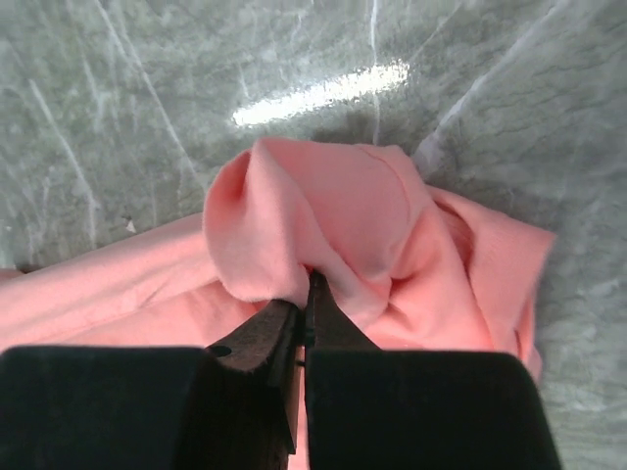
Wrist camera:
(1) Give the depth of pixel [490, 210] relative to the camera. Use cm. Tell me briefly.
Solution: The range from the camera to pixel [490, 210] is 17.9 cm.
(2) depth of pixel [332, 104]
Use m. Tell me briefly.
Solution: Pixel [332, 104] lies at roughly 0.196 m from the camera.
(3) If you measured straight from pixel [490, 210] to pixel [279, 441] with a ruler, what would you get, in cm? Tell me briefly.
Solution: distance from pixel [490, 210] to pixel [279, 441] is roughly 15.0 cm
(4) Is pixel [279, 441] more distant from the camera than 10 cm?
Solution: No.
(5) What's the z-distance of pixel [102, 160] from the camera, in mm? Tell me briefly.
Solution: Looking through the camera, pixel [102, 160] is about 282 mm away.
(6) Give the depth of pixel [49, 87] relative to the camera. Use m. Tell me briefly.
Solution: From the viewpoint of this photo, pixel [49, 87] is 0.275 m away.
